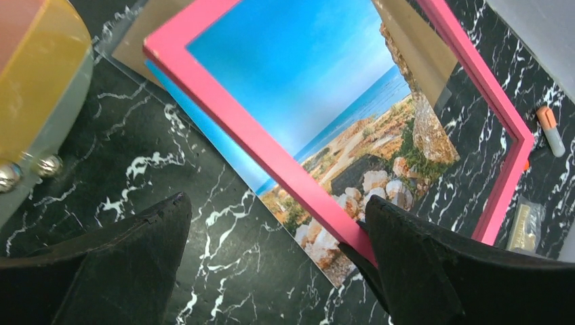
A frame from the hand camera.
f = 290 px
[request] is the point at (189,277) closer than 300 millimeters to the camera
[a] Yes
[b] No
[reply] [b] No
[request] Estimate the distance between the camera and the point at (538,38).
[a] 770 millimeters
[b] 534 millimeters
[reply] [b] 534 millimeters
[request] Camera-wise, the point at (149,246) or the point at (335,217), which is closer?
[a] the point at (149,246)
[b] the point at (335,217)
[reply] [a] the point at (149,246)
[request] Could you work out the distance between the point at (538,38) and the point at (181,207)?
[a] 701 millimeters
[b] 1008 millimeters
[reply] [a] 701 millimeters
